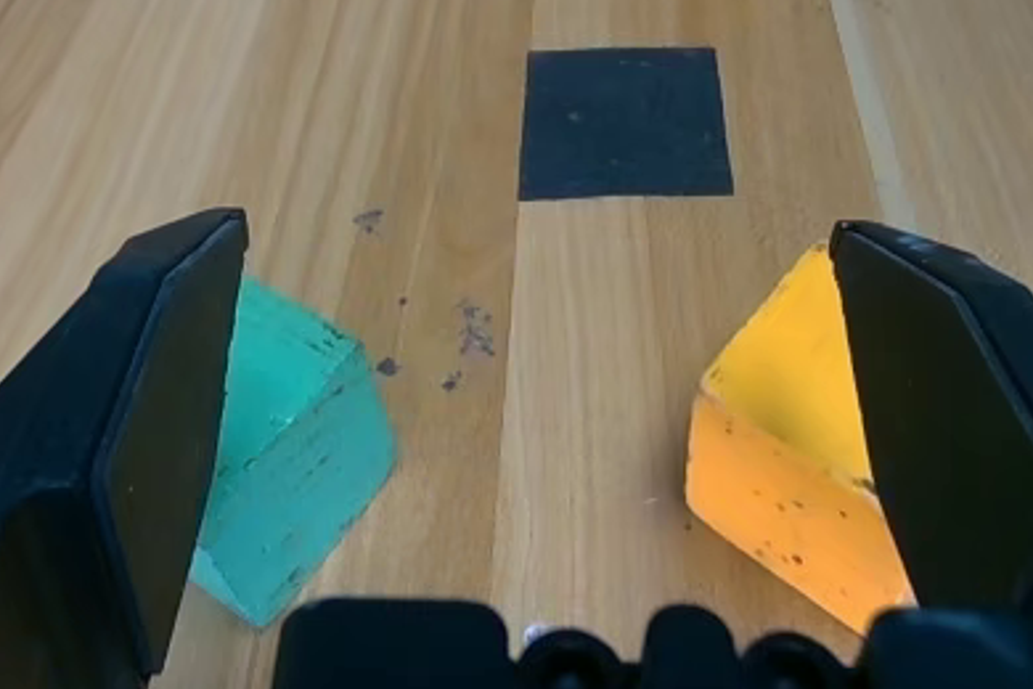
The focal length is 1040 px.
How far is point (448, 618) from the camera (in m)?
0.063
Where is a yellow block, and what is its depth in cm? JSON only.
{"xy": [790, 457], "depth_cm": 14.8}
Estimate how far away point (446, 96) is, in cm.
27.3
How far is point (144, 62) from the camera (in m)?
0.299
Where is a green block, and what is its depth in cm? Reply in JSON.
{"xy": [284, 457], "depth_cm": 16.4}
